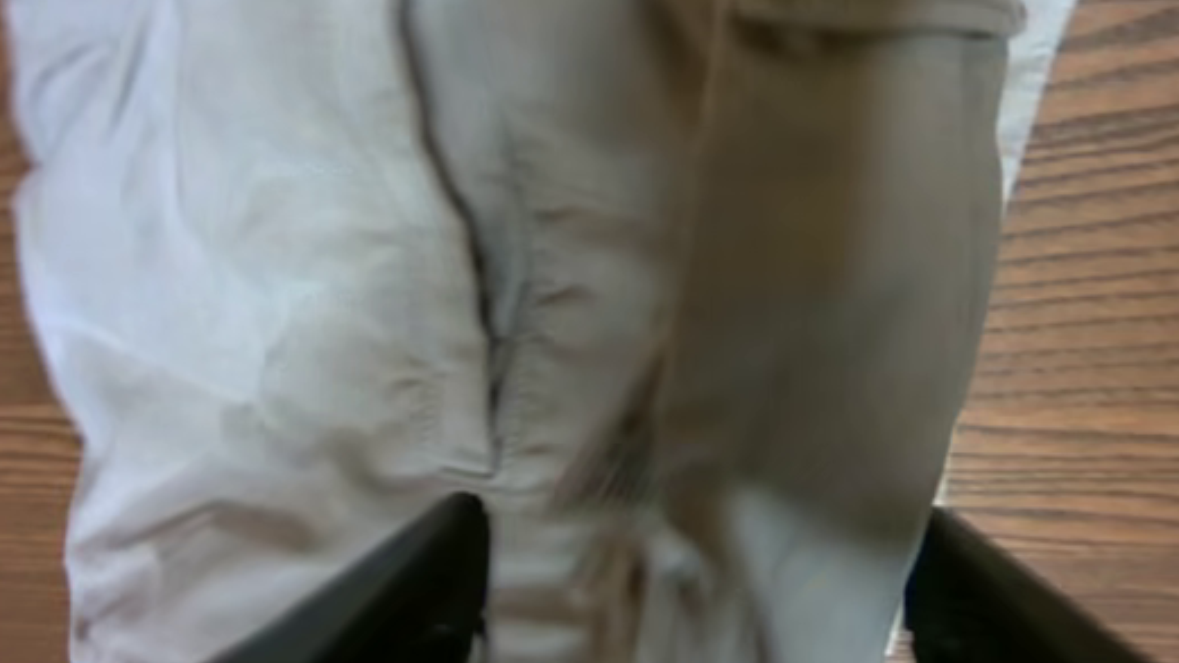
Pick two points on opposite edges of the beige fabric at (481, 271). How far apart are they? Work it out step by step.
Real span ~ 30.7 cm
Edge pixels: (23, 271), (992, 271)
Apparent span = 992 - 23 = 969 px
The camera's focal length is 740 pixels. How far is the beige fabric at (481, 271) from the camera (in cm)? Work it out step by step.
Depth = focal length * real span / apparent span = 740 * 30.7 / 969 = 23.4 cm
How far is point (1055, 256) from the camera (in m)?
0.221
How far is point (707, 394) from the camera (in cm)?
21.2
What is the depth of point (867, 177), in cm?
20.1
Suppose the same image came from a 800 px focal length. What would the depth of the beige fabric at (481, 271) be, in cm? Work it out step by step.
Depth = focal length * real span / apparent span = 800 * 30.7 / 969 = 25.3 cm
